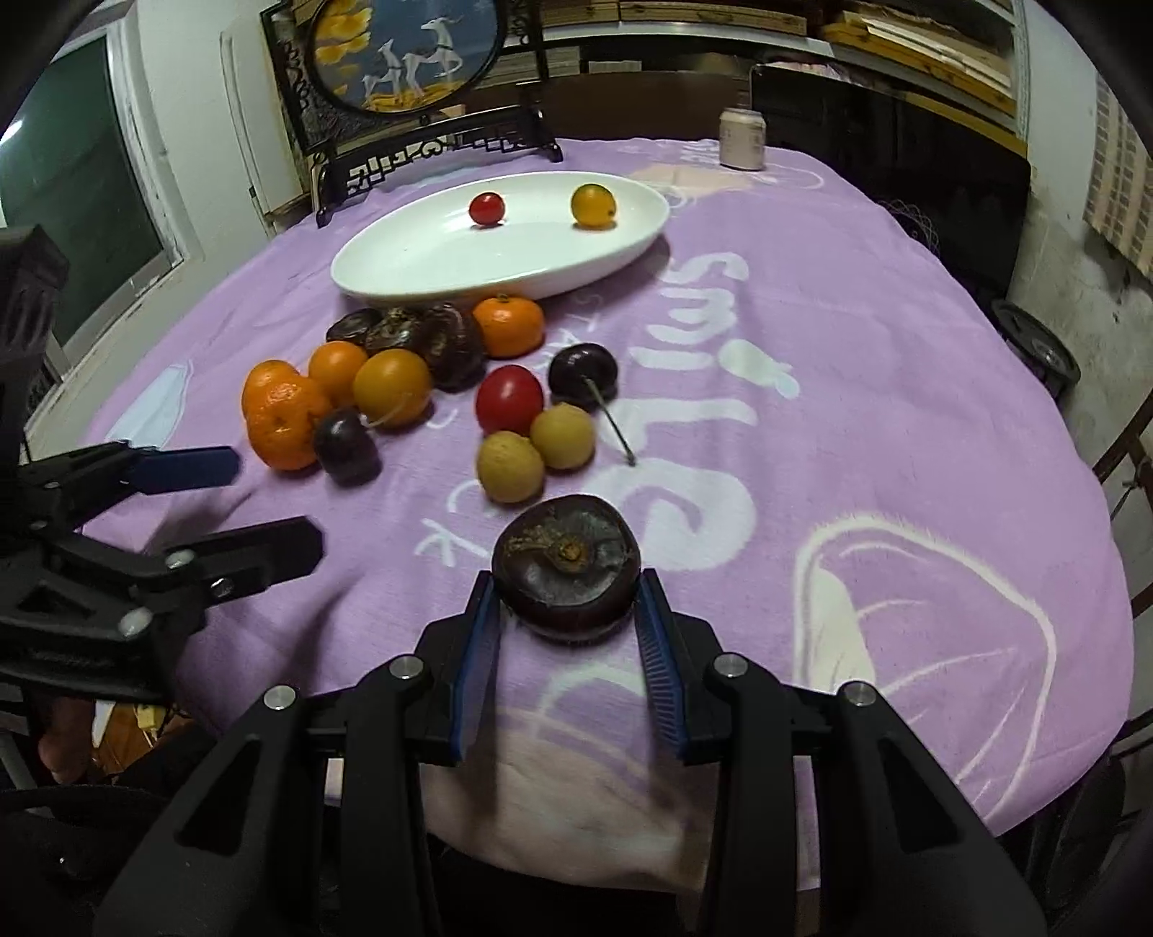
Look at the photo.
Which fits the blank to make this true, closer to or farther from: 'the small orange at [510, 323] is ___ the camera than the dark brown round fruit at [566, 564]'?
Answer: farther from
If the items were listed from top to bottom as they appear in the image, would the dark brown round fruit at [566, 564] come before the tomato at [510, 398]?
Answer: no
